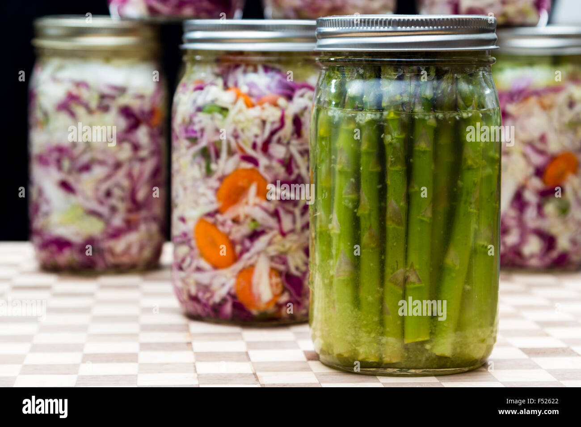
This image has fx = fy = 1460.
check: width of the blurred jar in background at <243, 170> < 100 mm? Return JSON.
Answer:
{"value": true}
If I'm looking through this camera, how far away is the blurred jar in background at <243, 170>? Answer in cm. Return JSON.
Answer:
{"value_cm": 81.9}
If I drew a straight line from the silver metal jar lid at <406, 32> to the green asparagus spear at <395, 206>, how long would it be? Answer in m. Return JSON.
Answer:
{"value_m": 0.084}
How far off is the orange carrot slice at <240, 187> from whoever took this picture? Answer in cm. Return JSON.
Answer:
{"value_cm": 82.0}
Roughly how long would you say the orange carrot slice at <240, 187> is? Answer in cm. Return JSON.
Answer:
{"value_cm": 2.8}
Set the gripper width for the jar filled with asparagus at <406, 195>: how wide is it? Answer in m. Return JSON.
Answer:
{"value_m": 0.090}
